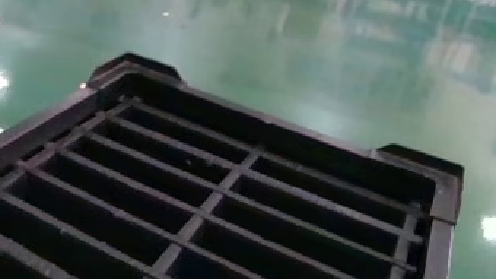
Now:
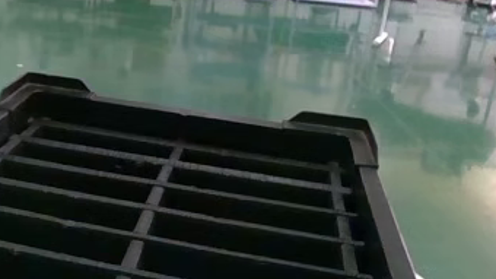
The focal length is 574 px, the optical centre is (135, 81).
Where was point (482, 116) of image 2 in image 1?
out of view
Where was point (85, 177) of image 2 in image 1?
[152, 168]
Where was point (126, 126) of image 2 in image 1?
[209, 121]
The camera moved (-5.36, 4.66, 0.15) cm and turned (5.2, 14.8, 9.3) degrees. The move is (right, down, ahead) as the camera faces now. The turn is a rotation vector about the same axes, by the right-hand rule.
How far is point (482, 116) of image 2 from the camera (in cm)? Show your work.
Same point in image 1: out of view, so can't triangulate
Estimated depth: about 331.4 cm
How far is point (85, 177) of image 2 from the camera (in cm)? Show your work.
Same point in image 1: (152, 168)
Lens distortion: small
Without the rotation = (152, 168) rotated by (-5.2, -14.8, -9.3) degrees = (20, 233)
Disparity in x = 20 - 85 = -65 px
Pixels from centre = 20 - 135 = -115 px
Depth = (focal length * move right - pixels from centre * move ahead) / disparity = (574 * (-5.36) - (-115) * 0.15) / (-65) = (-3076.64 - (-17.25)) / (-65) = -3059.39 / (-65) = 47.1 cm
